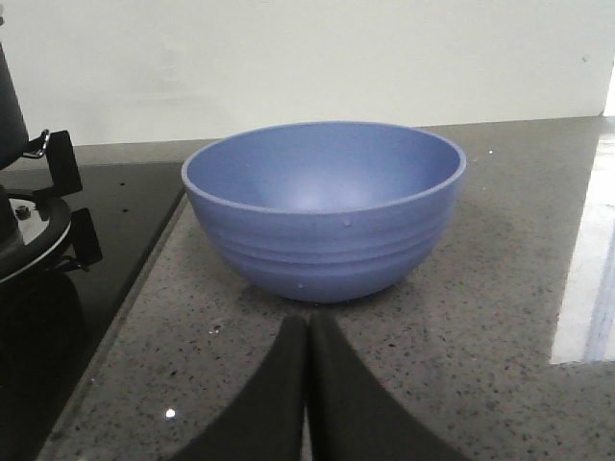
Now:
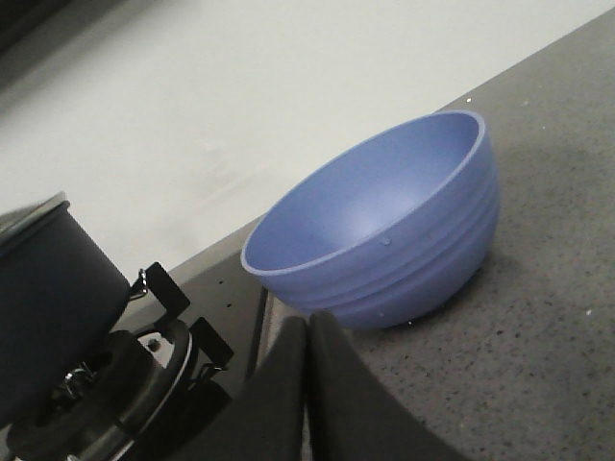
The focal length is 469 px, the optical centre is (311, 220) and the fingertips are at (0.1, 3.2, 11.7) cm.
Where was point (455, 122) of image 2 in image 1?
[435, 149]
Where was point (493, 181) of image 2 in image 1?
[447, 216]
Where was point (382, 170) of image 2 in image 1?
[345, 157]
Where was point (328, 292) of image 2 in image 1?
[266, 244]
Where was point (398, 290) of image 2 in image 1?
[329, 270]
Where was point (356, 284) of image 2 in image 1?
[298, 249]
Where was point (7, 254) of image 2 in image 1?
out of view
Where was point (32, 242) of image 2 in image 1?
out of view
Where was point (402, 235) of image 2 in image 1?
[364, 224]
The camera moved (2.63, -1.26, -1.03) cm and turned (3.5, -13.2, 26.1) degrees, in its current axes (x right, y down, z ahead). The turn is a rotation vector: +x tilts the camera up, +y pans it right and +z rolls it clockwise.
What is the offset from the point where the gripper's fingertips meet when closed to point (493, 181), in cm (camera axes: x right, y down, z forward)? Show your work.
In image 1: (447, 216)
Lens distortion: small
Without the rotation = (447, 216) rotated by (-3.5, 13.2, -26.1) degrees = (559, 154)
Shift in x = 559 - 493 = 66 px
Pixels from centre = 559 - 311 = 248 px
Depth = (focal length * move right - pixels from centre * move ahead) / shift = (469 * 2.63 - 248 * (-1.03)) / 66 = (1233.47 - (-255.44)) / 66 = 1488.91 / 66 = 22.6 cm
Right of the camera = (x - centre x) * depth / focal length = (493 - 311) * 22.6 / 469 = 8.8 cm
Down from the camera = (y - centre y) * depth / focal length = (181 - 220) * 22.6 / 469 = -1.9 cm
Offset = (right, down, depth) - fingertips = (8.8, -1.9, 22.6) - (0.1, 3.2, 11.7) = (8.7, -5.1, 10.9) cm
Between the fingers? no
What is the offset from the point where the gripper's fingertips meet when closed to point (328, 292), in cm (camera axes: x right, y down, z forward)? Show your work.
In image 1: (266, 244)
Lens distortion: small
Without the rotation = (266, 244) rotated by (-3.5, 13.2, -26.1) degrees = (393, 265)
Shift in x = 393 - 328 = 65 px
Pixels from centre = 393 - 311 = 82 px
Depth = (focal length * move right - pixels from centre * move ahead) / shift = (469 * 2.63 - 82 * (-1.03)) / 65 = (1233.47 - (-84.46)) / 65 = 1317.93 / 65 = 20.3 cm
Right of the camera = (x - centre x) * depth / focal length = (328 - 311) * 20.3 / 469 = 0.7 cm
Down from the camera = (y - centre y) * depth / focal length = (292 - 220) * 20.3 / 469 = 3.1 cm
Offset = (right, down, depth) - fingertips = (0.7, 3.1, 20.3) - (0.1, 3.2, 11.7) = (0.6, -0.1, 8.6) cm
Between the fingers? no
